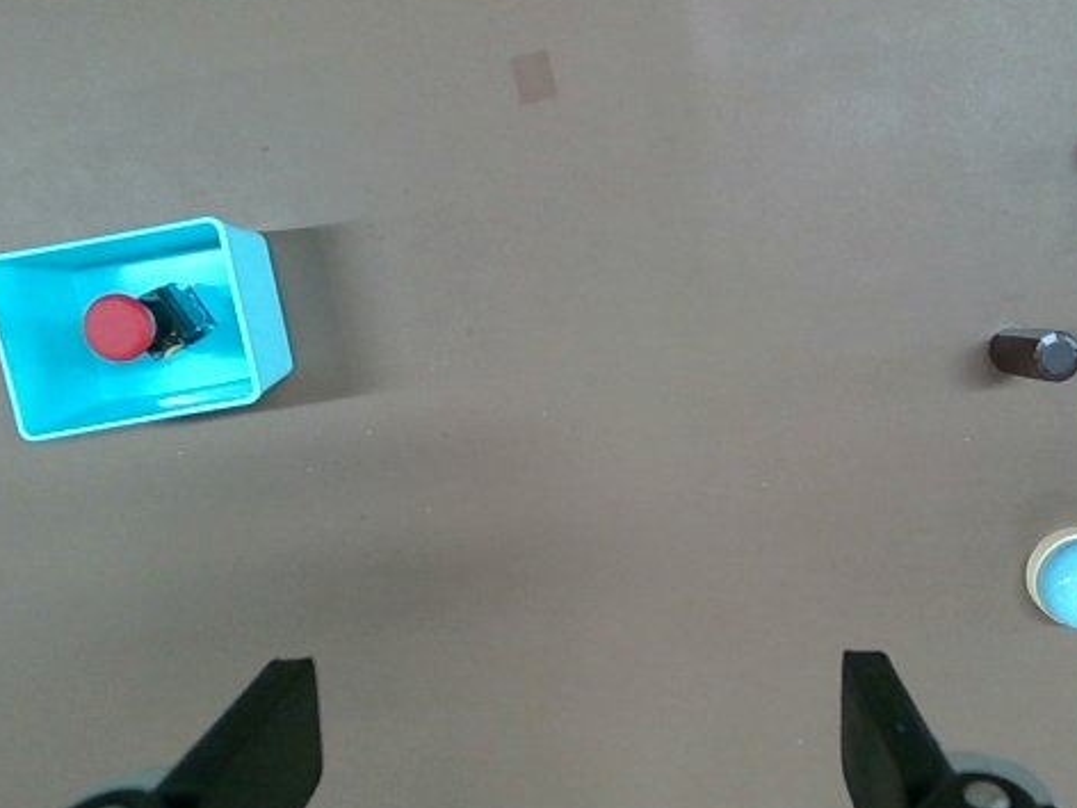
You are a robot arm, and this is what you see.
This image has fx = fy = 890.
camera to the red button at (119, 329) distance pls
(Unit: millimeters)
491 mm

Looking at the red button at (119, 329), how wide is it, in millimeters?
41 mm

